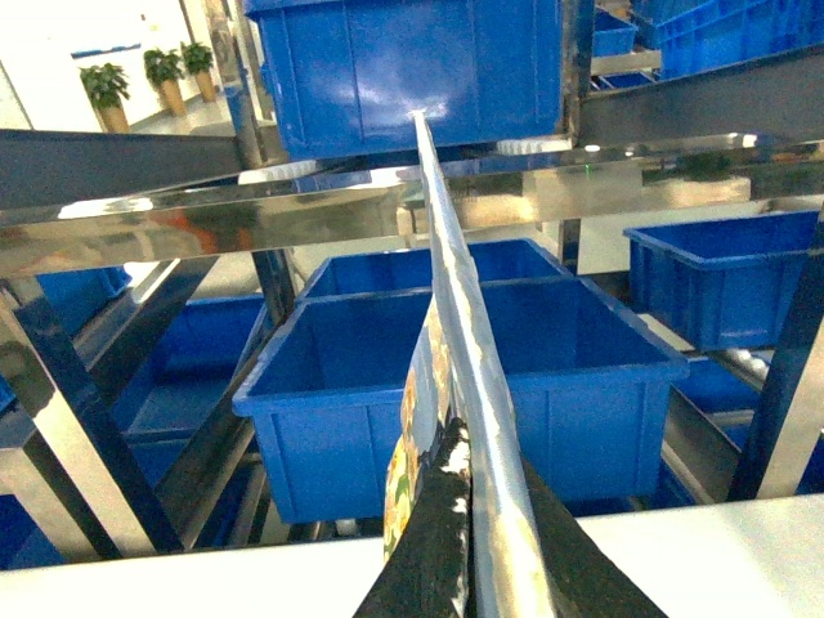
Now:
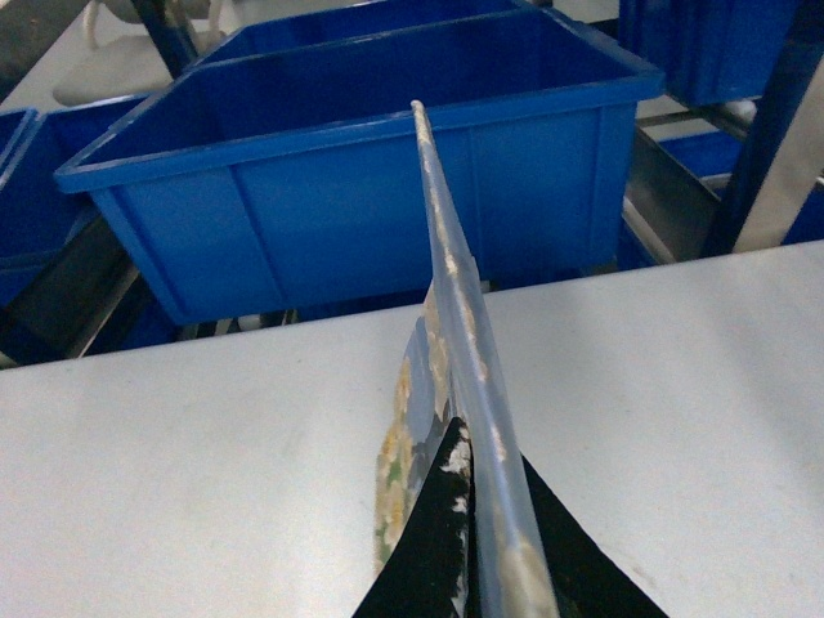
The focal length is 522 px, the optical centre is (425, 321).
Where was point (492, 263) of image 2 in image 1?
[557, 489]
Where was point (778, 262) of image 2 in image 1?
[795, 509]
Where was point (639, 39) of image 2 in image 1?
[648, 293]
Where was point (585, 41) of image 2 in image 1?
[622, 321]
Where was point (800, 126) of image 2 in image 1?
[795, 415]
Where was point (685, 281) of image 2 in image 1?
[722, 520]
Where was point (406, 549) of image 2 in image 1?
on the gripper
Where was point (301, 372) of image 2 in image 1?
hidden
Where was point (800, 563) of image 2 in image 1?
out of view
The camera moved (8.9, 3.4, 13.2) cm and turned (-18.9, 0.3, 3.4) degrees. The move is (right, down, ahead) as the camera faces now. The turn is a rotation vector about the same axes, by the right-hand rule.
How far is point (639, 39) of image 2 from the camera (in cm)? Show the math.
In image 1: (648, 293)
Lens distortion: small
With the camera's turn undone = (648, 293) rotated by (18.9, -0.3, -3.4) degrees = (655, 96)
Shift in y = 96 - 39 = 57 px
Pixels from centre = 96 - 321 = -225 px
Depth = (focal length * move down - pixels from centre * move ahead) / shift = (522 * 3.4 - (-225) * 13.2) / 57 = (1774.8 - (-2970)) / 57 = 4744.8 / 57 = 83.2 cm
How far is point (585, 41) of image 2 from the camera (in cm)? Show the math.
In image 1: (622, 321)
Lens distortion: small
With the camera's turn undone = (622, 321) rotated by (18.9, -0.3, -3.4) degrees = (625, 130)
Shift in y = 130 - 41 = 89 px
Pixels from centre = 130 - 321 = -191 px
Depth = (focal length * move down - pixels from centre * move ahead) / shift = (522 * 3.4 - (-191) * 13.2) / 89 = (1774.8 - (-2521.2)) / 89 = 4296 / 89 = 48.3 cm
